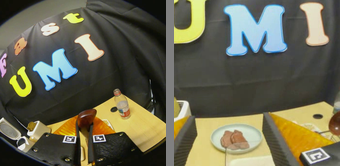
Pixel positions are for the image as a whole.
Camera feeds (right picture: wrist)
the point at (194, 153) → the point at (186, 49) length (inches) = 24.7
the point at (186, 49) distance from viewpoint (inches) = 30.8
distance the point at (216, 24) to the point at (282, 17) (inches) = 15.7
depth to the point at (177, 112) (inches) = 23.2
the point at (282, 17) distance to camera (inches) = 32.9
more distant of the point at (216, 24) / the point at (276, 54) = point at (276, 54)
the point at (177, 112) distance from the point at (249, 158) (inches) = 14.3
